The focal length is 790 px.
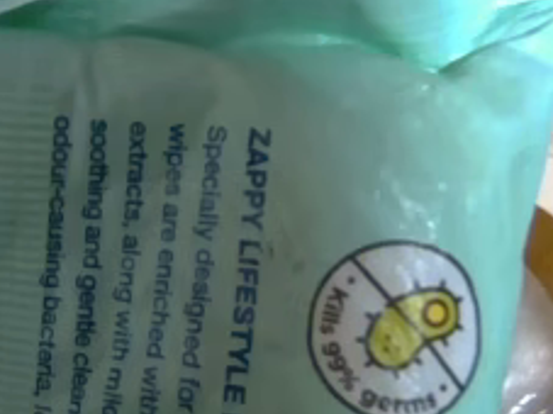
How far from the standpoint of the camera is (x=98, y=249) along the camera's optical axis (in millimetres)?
64

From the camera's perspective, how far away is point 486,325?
71 millimetres

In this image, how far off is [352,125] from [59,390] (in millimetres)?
33

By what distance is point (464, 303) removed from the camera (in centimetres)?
7.0

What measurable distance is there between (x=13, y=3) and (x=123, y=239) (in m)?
0.025

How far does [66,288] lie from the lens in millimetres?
64

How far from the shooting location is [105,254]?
64 millimetres

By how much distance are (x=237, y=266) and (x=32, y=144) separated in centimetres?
2.0

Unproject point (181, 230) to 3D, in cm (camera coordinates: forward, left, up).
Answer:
(6.5, 0.8, -0.2)

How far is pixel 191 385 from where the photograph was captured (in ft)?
0.211

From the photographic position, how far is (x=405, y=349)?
0.222 feet

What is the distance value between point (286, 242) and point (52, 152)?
0.068 ft

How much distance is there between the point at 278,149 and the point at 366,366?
0.019 meters

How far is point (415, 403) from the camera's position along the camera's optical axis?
6.8 cm

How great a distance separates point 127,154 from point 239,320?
0.016 m

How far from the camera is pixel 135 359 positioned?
6.4 cm

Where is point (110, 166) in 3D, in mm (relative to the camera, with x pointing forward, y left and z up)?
(64, 14, 3)

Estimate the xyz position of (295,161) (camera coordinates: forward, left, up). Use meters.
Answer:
(0.066, -0.001, 0.004)
